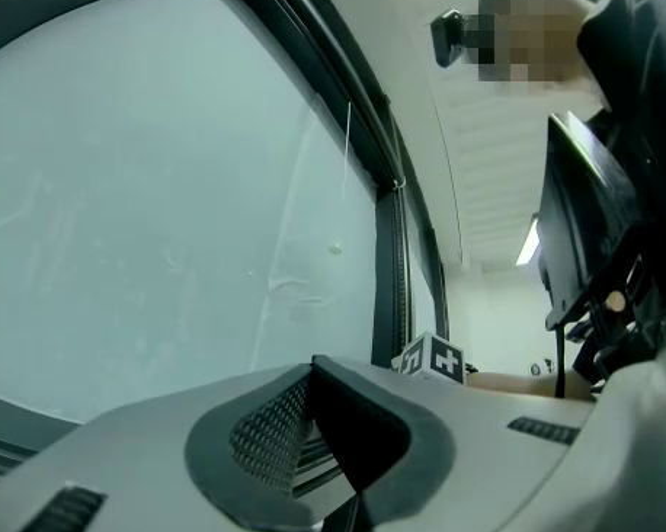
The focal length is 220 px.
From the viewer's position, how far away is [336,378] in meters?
0.09

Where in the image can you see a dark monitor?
(586,220)

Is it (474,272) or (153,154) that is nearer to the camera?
(153,154)

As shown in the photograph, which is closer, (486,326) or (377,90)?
(377,90)

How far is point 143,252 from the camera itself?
14.9 centimetres

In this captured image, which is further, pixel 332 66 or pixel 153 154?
pixel 332 66

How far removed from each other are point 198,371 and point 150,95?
295mm

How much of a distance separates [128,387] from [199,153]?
0.806 feet

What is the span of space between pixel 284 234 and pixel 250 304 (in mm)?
121

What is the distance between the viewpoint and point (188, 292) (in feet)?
0.60

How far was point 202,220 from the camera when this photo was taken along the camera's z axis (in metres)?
0.20

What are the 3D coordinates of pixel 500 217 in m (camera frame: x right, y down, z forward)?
(1.903, -0.528, 2.152)

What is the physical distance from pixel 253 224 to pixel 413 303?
52.4cm

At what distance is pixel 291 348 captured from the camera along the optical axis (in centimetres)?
29.9

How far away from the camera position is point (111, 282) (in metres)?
0.12

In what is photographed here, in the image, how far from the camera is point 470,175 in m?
1.78

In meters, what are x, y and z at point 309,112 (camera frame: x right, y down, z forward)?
(-0.050, -0.357, 0.441)

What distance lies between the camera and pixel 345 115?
1.766ft
